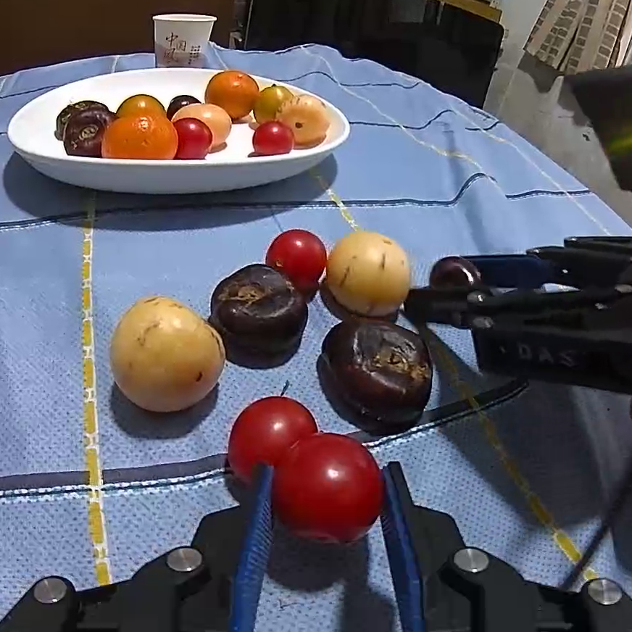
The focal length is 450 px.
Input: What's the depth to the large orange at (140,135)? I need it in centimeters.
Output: 20.9
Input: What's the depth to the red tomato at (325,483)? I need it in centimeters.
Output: 10.4
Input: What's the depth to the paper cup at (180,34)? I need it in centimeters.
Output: 36.1
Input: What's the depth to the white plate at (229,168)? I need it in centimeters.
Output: 21.4
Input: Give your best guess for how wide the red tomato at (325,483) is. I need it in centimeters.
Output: 2.8
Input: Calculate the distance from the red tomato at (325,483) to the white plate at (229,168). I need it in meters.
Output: 0.179
